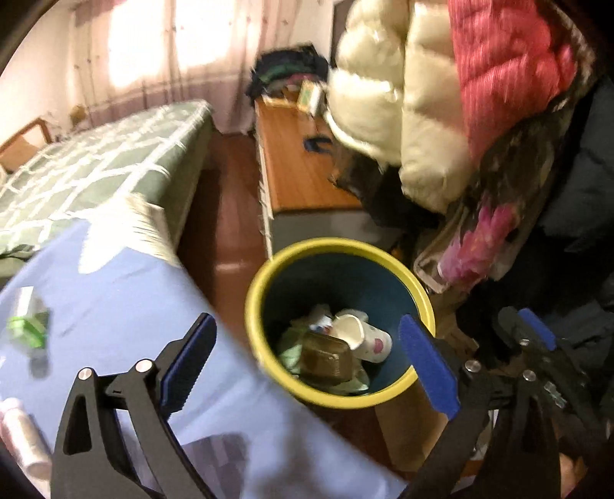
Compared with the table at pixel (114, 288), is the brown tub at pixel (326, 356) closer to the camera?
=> no
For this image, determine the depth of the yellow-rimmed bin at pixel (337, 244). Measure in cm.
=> 33.7 cm
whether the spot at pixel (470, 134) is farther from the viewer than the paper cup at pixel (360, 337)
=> no
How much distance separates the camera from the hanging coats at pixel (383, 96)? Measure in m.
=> 0.253 m
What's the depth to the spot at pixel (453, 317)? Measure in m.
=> 0.394 m
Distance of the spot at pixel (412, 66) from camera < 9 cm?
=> no
